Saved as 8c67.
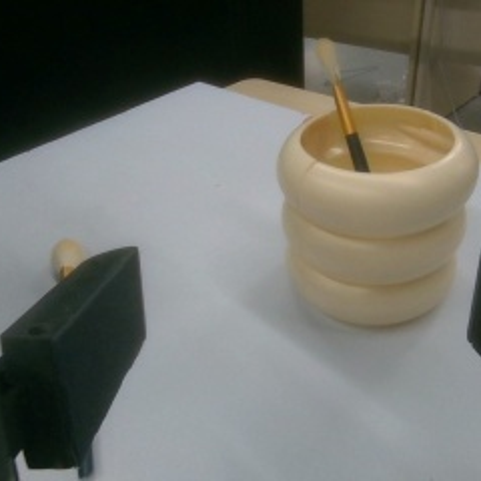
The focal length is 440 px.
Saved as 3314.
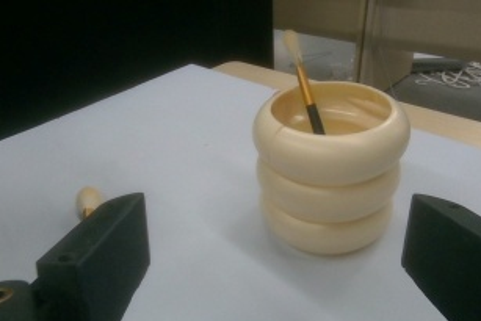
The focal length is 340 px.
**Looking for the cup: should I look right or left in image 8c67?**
right

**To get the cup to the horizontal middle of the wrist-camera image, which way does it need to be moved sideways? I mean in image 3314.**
left

